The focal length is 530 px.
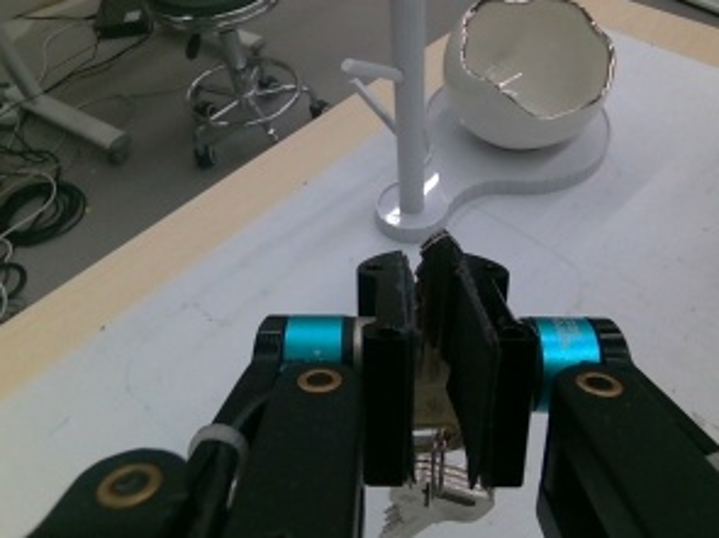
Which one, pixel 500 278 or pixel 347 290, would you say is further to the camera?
pixel 347 290

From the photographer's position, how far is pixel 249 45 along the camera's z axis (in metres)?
1.73

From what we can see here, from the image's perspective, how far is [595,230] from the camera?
41.2 cm

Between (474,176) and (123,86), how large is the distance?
5.467 ft

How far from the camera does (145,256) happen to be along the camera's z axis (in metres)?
0.44

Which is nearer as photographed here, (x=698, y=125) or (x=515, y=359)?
(x=515, y=359)

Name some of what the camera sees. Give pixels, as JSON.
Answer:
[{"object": "keys", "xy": [435, 497]}]

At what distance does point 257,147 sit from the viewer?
4.963 ft

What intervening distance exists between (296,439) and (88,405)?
0.34 meters

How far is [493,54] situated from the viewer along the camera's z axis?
45.1 cm

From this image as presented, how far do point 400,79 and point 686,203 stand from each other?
271mm

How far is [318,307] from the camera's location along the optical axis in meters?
0.38

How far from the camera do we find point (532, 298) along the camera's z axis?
376 millimetres

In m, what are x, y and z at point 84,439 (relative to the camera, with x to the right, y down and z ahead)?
(-0.172, 0.107, 0.332)

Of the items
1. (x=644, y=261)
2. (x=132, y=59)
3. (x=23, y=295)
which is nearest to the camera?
(x=644, y=261)

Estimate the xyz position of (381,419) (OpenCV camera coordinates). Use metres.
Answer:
(0.003, 0.023, 0.082)

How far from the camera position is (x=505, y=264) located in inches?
15.61

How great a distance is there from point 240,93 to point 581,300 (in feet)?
4.14
